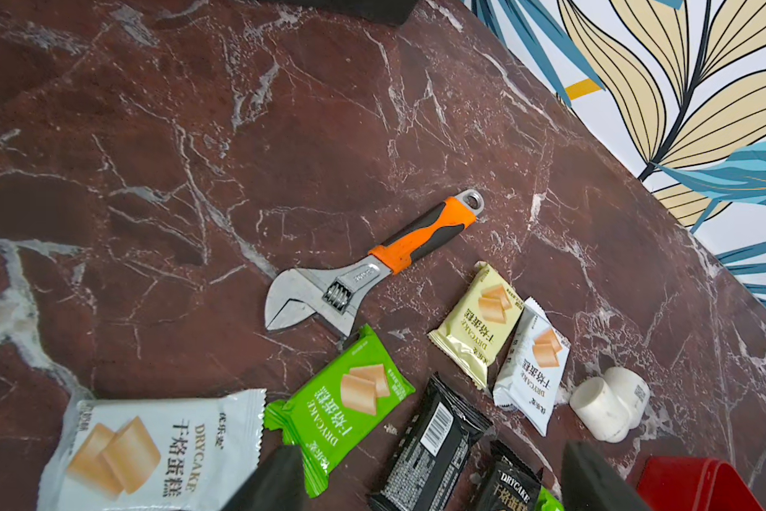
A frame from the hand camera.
For a person facing the camera, which one is on their left, the black packet seen at (447,425) or the wrench seen at (306,292)? the black packet
If the black packet seen at (447,425) drifted to the right in the image and the wrench seen at (306,292) didn't move, would the two get closer horizontally? no
If this photo were rotated 180 degrees, which would then sit nearer the bottom edge, the green packet seen at (343,402) or the wrench seen at (306,292)? the wrench
